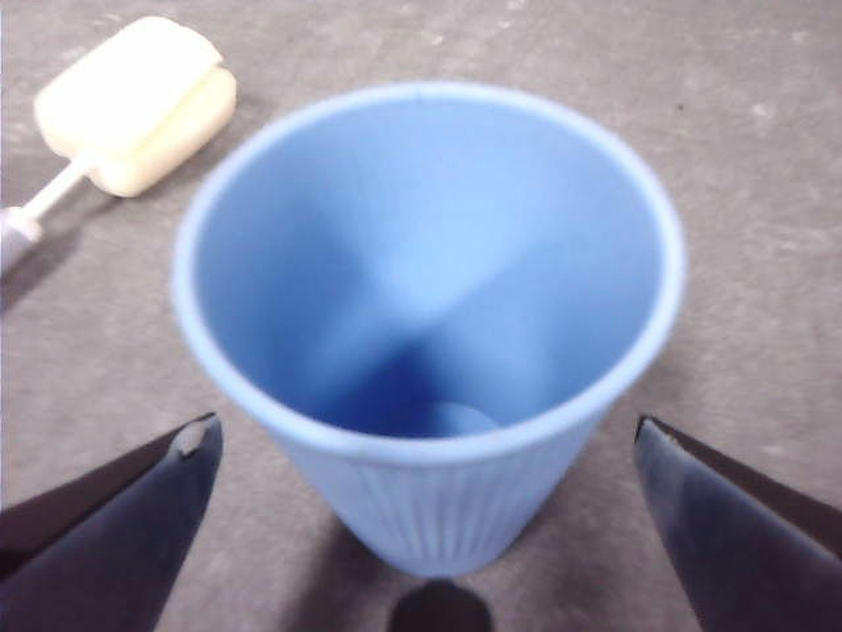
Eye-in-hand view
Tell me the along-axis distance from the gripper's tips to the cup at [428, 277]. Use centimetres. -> To be level with the cup at [428, 277], the gripper must still advance 2.4 centimetres.
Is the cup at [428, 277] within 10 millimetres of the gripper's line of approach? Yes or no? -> no
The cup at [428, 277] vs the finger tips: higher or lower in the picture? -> The cup at [428, 277] is higher in the picture.
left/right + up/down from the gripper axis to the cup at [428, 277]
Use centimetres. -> The sideways and vertical offset from the gripper's axis to the cup at [428, 277] is 0.1 centimetres to the left and 2.8 centimetres up.
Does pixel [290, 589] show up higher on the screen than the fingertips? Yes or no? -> No.
